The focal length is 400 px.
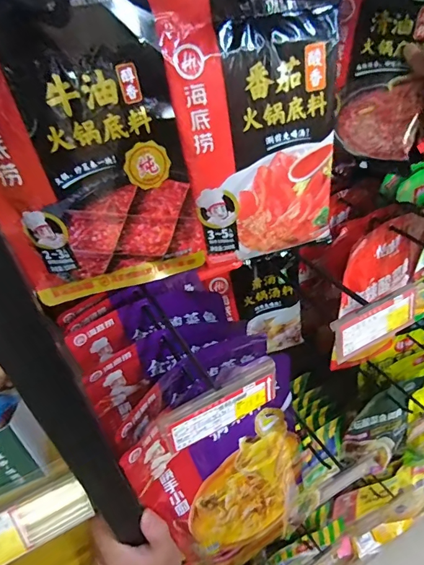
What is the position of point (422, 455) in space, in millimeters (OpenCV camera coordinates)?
(453, 372, 812)

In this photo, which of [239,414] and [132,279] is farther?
[132,279]

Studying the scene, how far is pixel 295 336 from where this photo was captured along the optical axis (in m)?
0.654

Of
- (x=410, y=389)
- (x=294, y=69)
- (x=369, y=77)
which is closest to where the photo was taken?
(x=294, y=69)

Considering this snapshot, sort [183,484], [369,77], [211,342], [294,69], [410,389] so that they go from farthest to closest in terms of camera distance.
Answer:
[410,389], [369,77], [211,342], [183,484], [294,69]

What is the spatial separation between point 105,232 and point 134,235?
2.5cm

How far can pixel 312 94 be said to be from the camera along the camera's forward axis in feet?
1.133

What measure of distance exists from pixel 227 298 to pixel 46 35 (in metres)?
0.378

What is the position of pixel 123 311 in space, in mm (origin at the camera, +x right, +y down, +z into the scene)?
(-103, 36, 484)

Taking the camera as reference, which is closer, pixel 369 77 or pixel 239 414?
pixel 239 414

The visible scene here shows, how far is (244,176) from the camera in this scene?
0.363 meters

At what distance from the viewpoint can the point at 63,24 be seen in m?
0.280

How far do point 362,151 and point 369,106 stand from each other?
2.11 inches

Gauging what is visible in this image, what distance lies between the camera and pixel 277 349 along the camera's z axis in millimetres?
659

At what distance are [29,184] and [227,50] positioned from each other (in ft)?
0.594

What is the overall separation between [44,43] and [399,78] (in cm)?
41.7

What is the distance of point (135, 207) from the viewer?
1.158ft

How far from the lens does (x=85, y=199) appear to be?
33.8 centimetres

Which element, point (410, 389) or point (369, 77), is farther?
point (410, 389)

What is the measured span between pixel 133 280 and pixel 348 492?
0.817 metres

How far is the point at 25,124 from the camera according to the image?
30.4cm

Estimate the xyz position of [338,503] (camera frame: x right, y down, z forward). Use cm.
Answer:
(29.9, 52.3, 89.7)

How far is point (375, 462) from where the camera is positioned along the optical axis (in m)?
0.801
